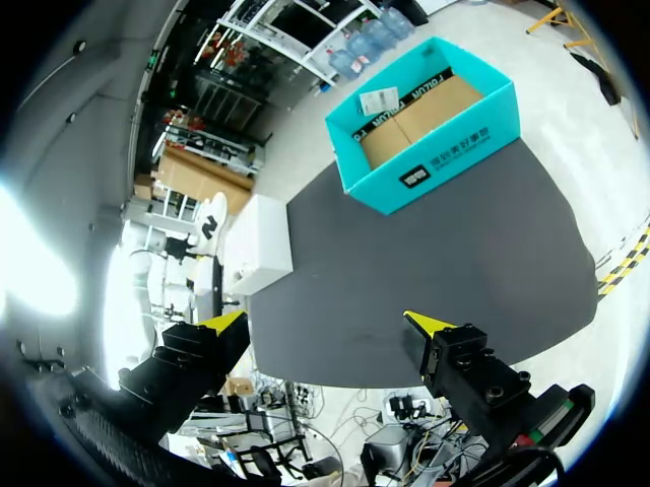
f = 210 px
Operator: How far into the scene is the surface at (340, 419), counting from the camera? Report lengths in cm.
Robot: 126.3 cm.
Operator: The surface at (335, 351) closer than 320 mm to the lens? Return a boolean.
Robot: False
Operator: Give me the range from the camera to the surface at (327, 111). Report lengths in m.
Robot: 2.316 m.
